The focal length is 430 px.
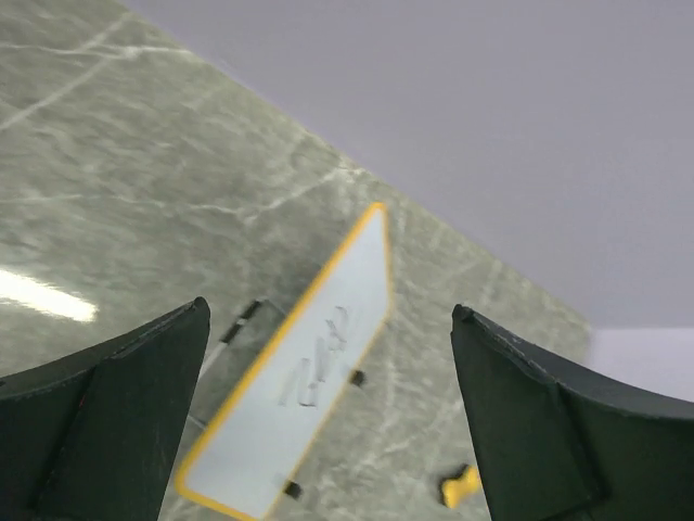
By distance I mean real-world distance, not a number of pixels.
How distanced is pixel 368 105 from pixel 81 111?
0.305 metres

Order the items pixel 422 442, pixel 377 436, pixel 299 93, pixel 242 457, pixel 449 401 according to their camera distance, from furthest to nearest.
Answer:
pixel 449 401
pixel 422 442
pixel 377 436
pixel 299 93
pixel 242 457

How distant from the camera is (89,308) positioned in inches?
15.63

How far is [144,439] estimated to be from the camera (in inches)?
4.11

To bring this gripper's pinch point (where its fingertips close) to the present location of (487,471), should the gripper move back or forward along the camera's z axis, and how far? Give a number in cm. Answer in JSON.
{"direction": "back", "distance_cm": 3.8}

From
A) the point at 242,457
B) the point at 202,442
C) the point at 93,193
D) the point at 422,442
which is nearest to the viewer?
the point at 202,442

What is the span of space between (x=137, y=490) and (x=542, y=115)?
19.16 inches

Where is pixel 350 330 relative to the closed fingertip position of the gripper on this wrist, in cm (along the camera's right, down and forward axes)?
(1.2, 5.7, 32.3)

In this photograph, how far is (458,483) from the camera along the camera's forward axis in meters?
0.614

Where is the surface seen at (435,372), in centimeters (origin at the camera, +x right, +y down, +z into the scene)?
(13.6, 16.6, 64.3)

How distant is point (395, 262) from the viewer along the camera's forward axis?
0.627m

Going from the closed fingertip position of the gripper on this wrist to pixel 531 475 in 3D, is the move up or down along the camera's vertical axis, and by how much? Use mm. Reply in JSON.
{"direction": "down", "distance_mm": 25}

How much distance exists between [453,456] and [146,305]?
1.617 ft

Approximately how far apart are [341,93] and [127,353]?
0.465 metres

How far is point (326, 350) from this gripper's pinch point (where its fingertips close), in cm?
28.9

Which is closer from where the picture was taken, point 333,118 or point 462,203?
point 333,118

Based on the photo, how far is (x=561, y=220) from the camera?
620mm

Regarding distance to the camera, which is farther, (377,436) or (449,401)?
(449,401)

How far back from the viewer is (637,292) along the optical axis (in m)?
0.755

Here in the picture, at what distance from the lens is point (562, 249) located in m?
0.689

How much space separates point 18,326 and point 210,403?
0.189 m

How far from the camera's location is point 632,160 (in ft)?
1.557

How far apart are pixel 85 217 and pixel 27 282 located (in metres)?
0.076

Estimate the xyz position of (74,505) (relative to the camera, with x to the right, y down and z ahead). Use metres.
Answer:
(-0.052, 0.046, 0.081)

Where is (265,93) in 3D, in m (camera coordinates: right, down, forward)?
(-0.101, -0.213, 0.533)

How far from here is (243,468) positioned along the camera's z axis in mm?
357

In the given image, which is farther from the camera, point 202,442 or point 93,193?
point 93,193
